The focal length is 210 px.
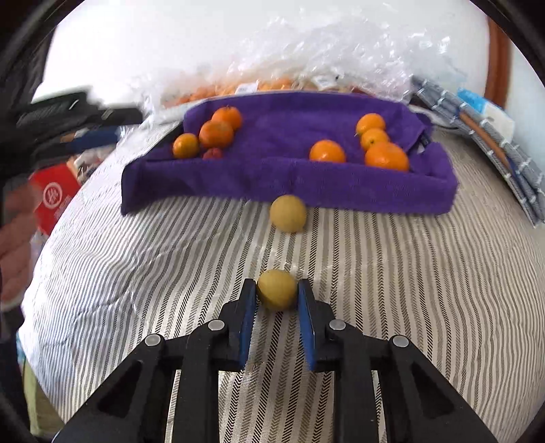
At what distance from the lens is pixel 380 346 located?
0.222 feet

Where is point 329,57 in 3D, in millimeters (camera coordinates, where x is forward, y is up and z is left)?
(289, 332, -102)

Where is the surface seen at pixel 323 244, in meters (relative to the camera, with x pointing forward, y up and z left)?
(0.145, -0.009, -0.033)

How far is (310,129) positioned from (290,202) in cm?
14.8

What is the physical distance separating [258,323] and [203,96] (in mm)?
474

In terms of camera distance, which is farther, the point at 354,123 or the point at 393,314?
the point at 354,123

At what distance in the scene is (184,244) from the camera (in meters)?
0.160

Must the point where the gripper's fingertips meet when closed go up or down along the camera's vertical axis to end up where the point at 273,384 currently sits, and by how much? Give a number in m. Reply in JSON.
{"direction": "down", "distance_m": 0.046}

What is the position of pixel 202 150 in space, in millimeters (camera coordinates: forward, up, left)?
(232, 100, 90)

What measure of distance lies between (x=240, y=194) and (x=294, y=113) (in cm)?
18.3

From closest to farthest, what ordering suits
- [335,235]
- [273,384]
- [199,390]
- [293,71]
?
[199,390] < [273,384] < [335,235] < [293,71]

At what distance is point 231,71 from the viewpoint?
36.3 cm

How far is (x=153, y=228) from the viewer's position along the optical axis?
17.9 centimetres

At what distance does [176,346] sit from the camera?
0.223 ft

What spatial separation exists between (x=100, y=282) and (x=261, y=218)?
170 millimetres

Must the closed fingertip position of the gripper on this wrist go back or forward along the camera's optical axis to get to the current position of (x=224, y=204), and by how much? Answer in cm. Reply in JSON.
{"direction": "forward", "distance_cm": 5.5}

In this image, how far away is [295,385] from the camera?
0.091m

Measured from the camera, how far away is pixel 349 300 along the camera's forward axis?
0.118 metres

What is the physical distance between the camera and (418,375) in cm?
4.7

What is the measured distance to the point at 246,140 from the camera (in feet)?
0.796

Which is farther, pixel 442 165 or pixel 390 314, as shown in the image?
pixel 442 165

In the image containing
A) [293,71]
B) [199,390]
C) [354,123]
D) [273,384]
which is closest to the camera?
[199,390]

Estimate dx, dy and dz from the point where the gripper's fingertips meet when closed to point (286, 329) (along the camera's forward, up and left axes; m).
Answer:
(-0.017, -0.019, -0.005)

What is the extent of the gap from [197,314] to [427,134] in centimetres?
28.3

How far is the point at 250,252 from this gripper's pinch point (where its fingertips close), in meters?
0.035

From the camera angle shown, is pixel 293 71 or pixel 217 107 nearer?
pixel 217 107

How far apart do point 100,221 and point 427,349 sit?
1.157 feet
